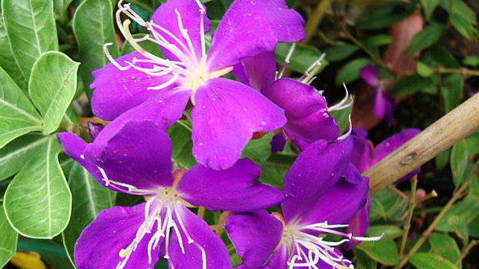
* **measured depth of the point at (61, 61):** 27 cm
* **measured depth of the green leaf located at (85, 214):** 29 cm
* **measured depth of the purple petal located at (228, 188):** 24 cm
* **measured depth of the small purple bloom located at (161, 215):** 26 cm
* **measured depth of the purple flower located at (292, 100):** 24 cm
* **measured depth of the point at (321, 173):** 25 cm
